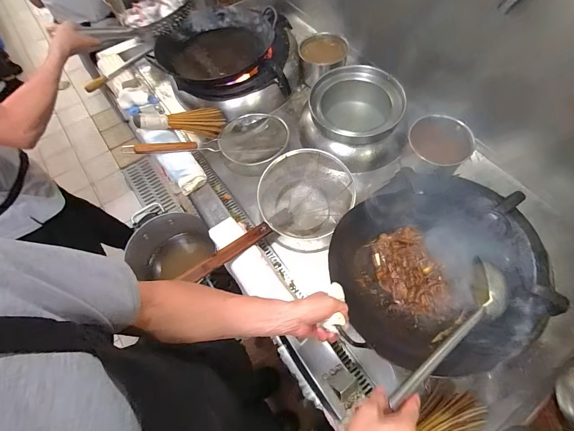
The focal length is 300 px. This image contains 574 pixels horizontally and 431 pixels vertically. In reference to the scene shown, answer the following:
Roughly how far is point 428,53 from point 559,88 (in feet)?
1.425

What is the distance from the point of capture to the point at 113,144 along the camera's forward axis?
6.575ft

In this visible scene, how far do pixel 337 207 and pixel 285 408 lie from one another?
3.145 feet

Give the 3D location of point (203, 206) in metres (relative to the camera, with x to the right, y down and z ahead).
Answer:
(-0.267, -0.028, 0.939)

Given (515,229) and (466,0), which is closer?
(515,229)

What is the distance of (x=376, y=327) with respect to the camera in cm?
62.3

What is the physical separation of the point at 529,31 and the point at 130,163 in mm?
2052

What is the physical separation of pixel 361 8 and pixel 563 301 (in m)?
1.275

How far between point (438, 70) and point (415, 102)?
0.131 m

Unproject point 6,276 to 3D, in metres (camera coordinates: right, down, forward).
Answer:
(-0.230, 0.050, 0.242)

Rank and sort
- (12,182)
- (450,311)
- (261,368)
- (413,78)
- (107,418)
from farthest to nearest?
(261,368), (413,78), (12,182), (450,311), (107,418)

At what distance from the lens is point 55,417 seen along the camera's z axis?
220 millimetres

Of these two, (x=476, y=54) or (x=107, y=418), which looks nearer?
(x=107, y=418)

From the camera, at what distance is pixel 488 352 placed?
1.932ft

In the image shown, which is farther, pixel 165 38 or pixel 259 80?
pixel 165 38

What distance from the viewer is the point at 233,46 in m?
1.273

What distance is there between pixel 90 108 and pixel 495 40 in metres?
2.433

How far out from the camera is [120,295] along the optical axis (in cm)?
36.6

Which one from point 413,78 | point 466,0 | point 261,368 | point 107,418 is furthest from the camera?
point 261,368

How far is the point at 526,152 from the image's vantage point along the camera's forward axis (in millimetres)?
952

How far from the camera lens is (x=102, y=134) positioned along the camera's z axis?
2.036 m

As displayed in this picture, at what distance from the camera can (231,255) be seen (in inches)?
31.05

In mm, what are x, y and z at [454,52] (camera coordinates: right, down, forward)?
(602, -585, 1062)
